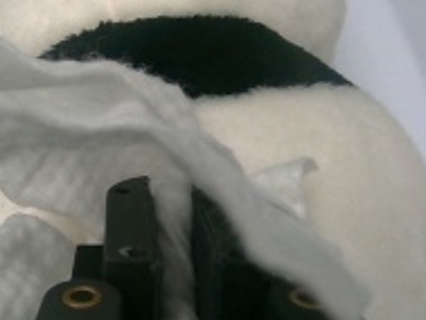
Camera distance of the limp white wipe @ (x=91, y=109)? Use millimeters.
103 millimetres.
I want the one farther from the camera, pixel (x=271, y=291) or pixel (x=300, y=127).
Pixel (x=300, y=127).
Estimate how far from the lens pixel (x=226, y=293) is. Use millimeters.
76 millimetres.
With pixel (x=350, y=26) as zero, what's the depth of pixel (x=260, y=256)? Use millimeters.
-199 millimetres.
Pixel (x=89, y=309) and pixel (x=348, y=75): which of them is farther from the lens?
Pixel (x=348, y=75).
